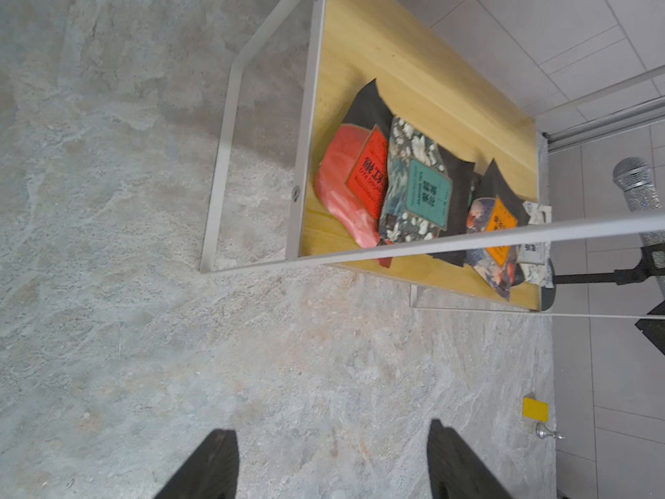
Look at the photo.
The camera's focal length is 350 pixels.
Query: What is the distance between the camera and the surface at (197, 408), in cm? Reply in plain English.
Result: The surface at (197, 408) lies at roughly 30.4 cm from the camera.
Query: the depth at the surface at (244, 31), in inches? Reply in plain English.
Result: The camera sees the surface at (244, 31) at a depth of 14.2 in.
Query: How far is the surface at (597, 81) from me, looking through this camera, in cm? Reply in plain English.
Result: The camera sees the surface at (597, 81) at a depth of 63.9 cm.
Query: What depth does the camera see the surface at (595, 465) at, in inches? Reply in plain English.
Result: Seen from the camera, the surface at (595, 465) lies at a depth of 26.9 in.
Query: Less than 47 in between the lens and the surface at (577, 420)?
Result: yes
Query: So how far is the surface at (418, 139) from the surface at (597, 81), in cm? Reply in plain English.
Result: The actual distance between the surface at (418, 139) and the surface at (597, 81) is close to 62.9 cm.
